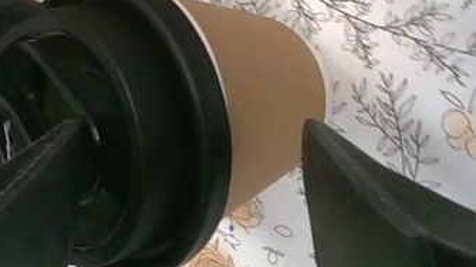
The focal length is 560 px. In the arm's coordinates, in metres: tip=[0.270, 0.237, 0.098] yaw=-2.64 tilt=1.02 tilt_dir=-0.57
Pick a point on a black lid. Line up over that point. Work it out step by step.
Black lid: pixel (115, 58)
Going straight down, the gripper lands at: (194, 133)
Gap right in the image ≈ -0.004 m
Gap up in the image ≈ 0.020 m
Image right, in the arm's axes = (cos(yaw), sin(yaw)) = (cos(-2.64), sin(-2.64)) = (-0.877, -0.481)
Image up, in the arm's axes = (-sin(yaw), cos(yaw)) = (0.481, -0.877)
Move = gap right × image right + gap up × image up = -0.004 × (-0.877, -0.481) + 0.020 × (0.481, -0.877) = (0.013, -0.016) m
New position = tip + move = (0.270, 0.237) + (0.013, -0.016) = (0.283, 0.221) m
Length of the move = √(0.013² + (-0.016)²) = 0.021 m
Lined up before the move (within 0.02 m)? 0.021 ≥ 0.02, so no
